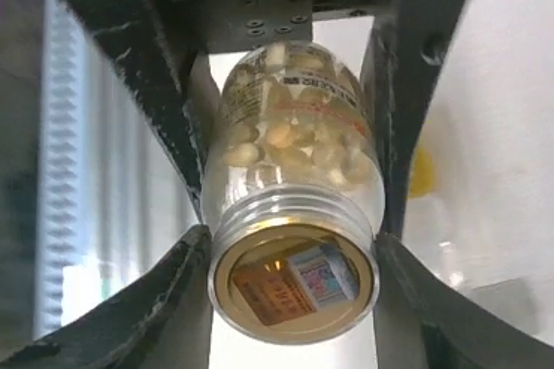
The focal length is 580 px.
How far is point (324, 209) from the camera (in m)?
0.131
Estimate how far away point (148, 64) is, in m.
0.151
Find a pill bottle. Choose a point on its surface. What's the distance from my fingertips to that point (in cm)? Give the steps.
Where the fingertips would meet: at (296, 245), depth ≈ 14.9 cm
Pill bottle: at (291, 205), depth ≈ 13.1 cm
Ahead = object depth − fingertip depth = 13.1 − 14.9 = -1.8 cm
Right of the fingertips ≈ -0.1 cm
Down from the fingertips ≈ -1.1 cm
Distance = √(ahead² + right² + down²) = √((-1.8)² + (-0.1)² + (-1.1)²) = 2.1 cm
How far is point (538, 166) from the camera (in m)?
0.342
